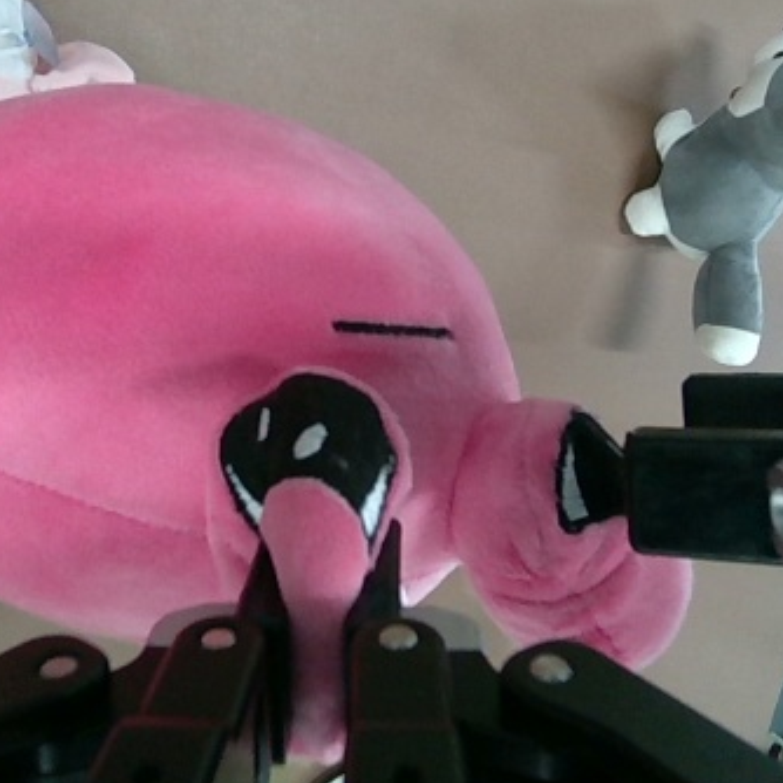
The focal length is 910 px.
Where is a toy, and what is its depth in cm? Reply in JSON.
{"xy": [153, 329], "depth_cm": 18.3}
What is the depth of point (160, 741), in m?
0.091
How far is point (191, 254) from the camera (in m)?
0.187
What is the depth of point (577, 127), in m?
0.722
